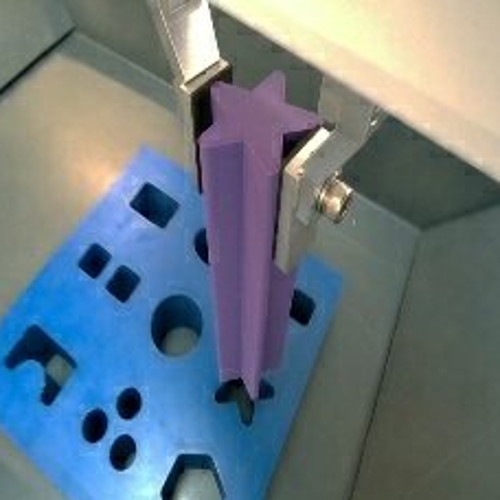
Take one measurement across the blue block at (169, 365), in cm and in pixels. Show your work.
Real span ~ 22.9 cm
Endpoints: (46, 267), (279, 453)
Apparent span = sqrt((279 - 46)**2 + (453 - 267)**2) = 298 px
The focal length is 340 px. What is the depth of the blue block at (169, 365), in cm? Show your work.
Depth = focal length * real span / apparent span = 340 * 22.9 / 298 = 26.1 cm
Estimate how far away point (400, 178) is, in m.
0.388
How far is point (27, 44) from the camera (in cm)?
47.4
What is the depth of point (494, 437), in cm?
22.2
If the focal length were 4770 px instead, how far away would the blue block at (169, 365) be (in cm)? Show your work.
Depth = focal length * real span / apparent span = 4770 * 22.9 / 298 = 366.6 cm
